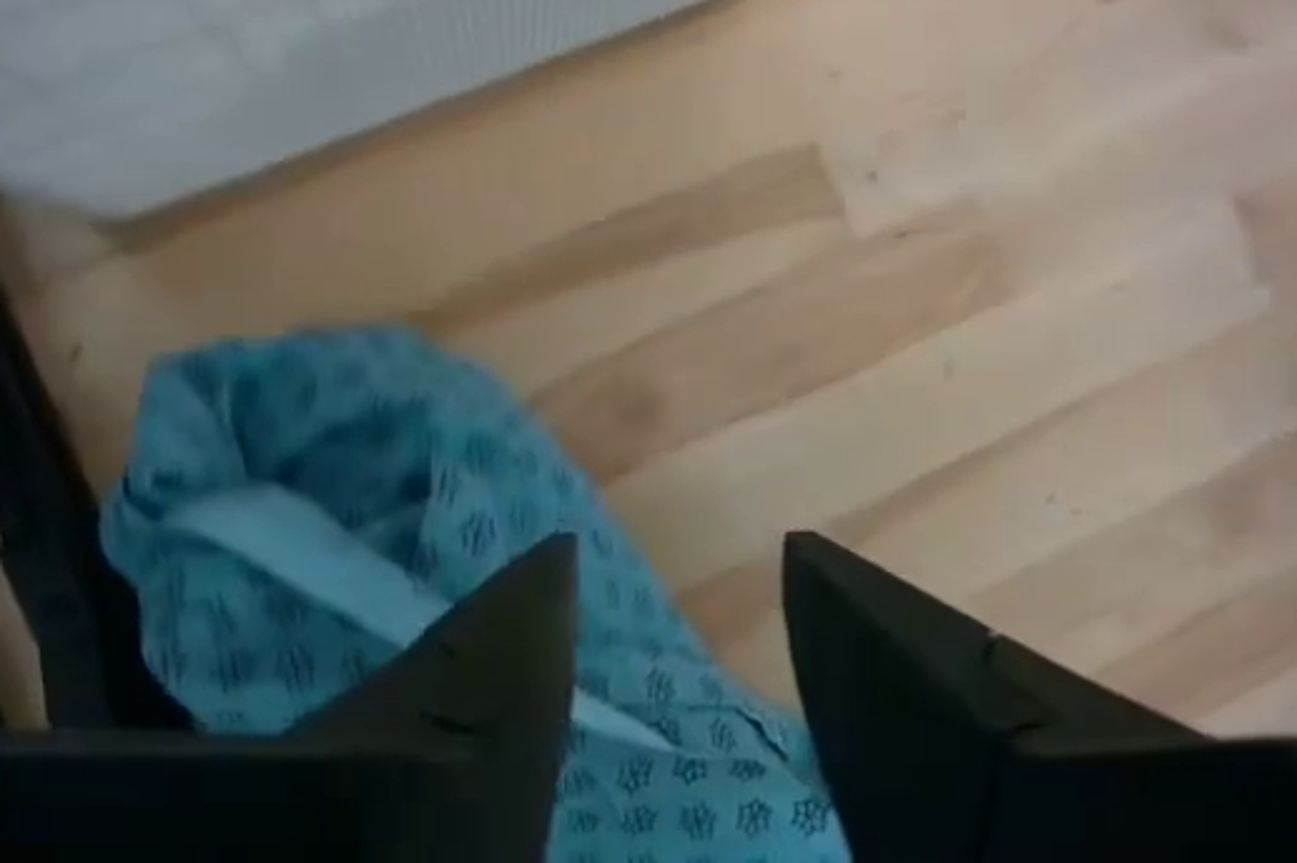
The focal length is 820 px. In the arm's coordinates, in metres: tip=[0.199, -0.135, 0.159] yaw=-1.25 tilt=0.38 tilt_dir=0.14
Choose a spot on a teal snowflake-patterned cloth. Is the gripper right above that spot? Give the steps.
Teal snowflake-patterned cloth: at (344, 420)
Going straight down, the gripper lands at: (607, 485)
Offset right in the picture ~ -0.074 m
Offset up in the picture ~ 0.021 m
Picture right, in the arm's axes = (cos(yaw), sin(yaw)) = (cos(-1.25), sin(-1.25)) = (0.315, -0.949)
Picture up, in the arm's axes = (-sin(yaw), cos(yaw)) = (0.949, 0.315)
Move = offset right * picture right + offset up * picture up = -0.074 * (0.315, -0.949) + 0.021 * (0.949, 0.315) = (-0.003, 0.077) m
Goal = tip + move = (0.199, -0.135) + (-0.003, 0.077) = (0.196, -0.058) m
Length of the move = sqrt((-0.003)**2 + 0.077**2) = 0.077 m
Lined up (within 0.02 m)? 0.077 >= 0.02, so no
